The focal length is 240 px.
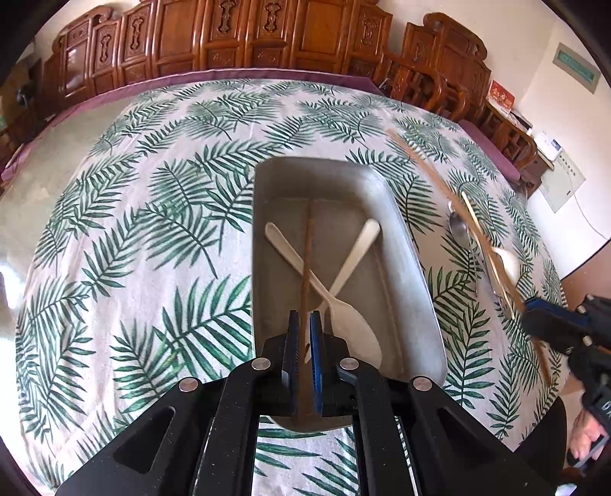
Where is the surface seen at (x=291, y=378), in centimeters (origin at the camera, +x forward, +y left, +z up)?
(7.6, 0.5, -4.2)

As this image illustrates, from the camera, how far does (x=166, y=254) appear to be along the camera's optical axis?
0.189 m

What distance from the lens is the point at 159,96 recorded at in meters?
0.360

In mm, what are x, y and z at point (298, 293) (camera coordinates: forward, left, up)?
(190, 5, -28)

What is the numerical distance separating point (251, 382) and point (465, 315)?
24.0 cm

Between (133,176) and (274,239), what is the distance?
21.8 cm

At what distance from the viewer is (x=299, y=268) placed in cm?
19.9

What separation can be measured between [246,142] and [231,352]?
0.871 feet

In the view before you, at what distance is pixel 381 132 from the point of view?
0.372 m

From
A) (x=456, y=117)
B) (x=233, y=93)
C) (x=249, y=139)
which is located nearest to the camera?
(x=249, y=139)

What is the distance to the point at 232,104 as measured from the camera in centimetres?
35.0

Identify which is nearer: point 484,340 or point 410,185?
point 484,340

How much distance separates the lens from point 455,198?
0.311 metres

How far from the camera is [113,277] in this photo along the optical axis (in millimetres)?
166

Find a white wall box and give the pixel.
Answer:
(561, 179)

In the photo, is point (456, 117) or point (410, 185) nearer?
point (410, 185)

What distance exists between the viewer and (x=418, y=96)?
65.8cm

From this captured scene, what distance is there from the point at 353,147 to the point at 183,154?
24.5 centimetres
